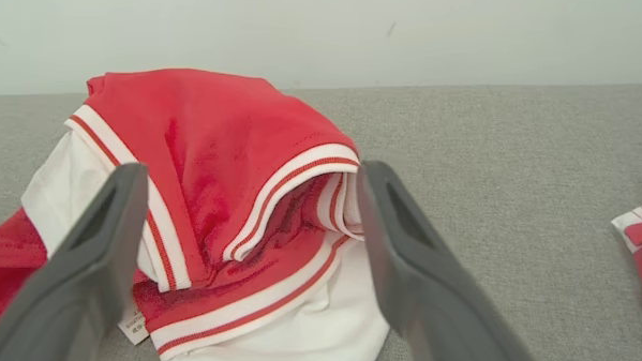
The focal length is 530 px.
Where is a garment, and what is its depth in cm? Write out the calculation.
Position in the image: (215, 145)
Edges: (155, 348), (279, 90)
Span in pixels = sqrt((279 - 155)^2 + (348 - 90)^2) = 286 px
Physical span: about 13.9 cm
Distance from the camera = focal length * physical span / span in pixels = 530 * 13.9 / 286 = 25.8 cm
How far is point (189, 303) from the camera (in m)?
0.26
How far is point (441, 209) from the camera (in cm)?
31.1
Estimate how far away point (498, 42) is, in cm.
56.8
